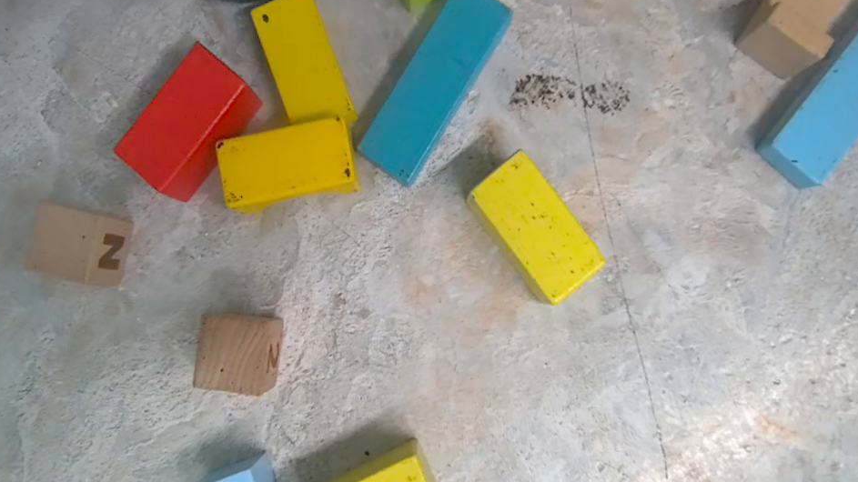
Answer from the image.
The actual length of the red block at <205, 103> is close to 57 mm.
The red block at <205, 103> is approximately 32 mm in width.
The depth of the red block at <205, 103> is 265 mm.
